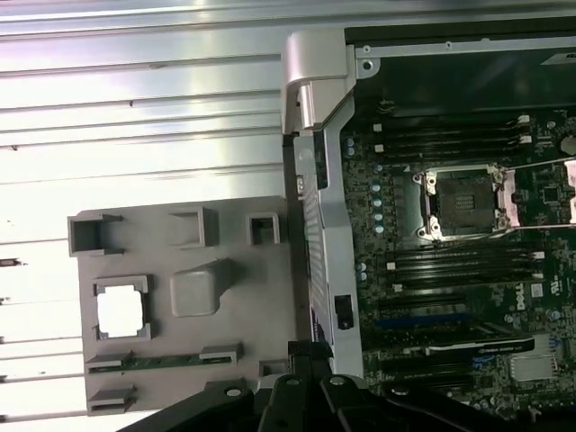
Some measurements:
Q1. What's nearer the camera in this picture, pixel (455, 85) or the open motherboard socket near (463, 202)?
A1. pixel (455, 85)

